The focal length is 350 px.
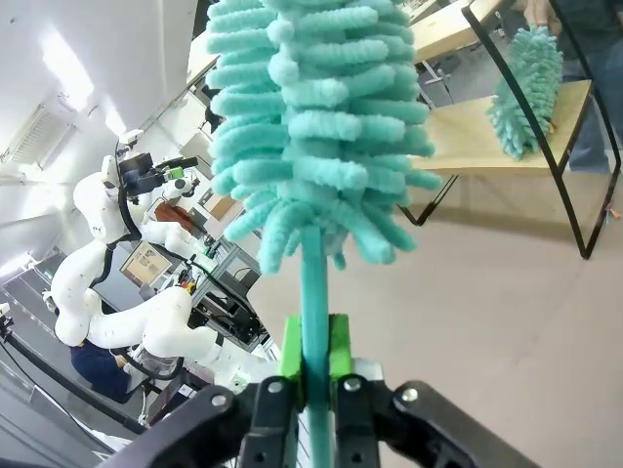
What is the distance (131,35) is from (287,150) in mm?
3526

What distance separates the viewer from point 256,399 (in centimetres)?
9.4

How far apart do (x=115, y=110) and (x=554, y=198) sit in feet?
15.185

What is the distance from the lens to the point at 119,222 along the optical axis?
78.5 centimetres

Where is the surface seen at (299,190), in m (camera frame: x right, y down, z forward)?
(-0.004, -0.013, 0.102)

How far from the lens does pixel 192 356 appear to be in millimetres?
940

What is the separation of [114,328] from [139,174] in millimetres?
501

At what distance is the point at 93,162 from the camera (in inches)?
173.71

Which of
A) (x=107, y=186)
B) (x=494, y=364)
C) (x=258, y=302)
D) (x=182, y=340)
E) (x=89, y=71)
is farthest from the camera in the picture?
(x=89, y=71)

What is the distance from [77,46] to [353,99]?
2.915m

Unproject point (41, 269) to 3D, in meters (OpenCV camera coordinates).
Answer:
(-4.372, 0.541, 4.518)

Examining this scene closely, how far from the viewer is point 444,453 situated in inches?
2.90

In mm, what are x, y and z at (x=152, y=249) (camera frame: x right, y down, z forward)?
(-1519, 144, 3149)

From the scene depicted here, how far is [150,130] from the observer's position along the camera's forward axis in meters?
5.788

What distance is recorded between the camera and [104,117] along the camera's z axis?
3643mm

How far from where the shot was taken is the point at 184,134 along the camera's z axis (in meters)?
5.956

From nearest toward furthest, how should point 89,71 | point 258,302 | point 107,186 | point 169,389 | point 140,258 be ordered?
1. point 107,186
2. point 258,302
3. point 169,389
4. point 89,71
5. point 140,258

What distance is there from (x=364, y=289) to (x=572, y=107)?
539mm

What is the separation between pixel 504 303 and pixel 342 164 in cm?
47.2

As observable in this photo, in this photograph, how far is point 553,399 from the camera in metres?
0.309

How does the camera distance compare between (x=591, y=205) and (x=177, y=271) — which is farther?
(x=177, y=271)

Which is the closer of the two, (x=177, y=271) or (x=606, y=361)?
(x=606, y=361)

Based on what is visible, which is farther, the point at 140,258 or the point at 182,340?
the point at 140,258
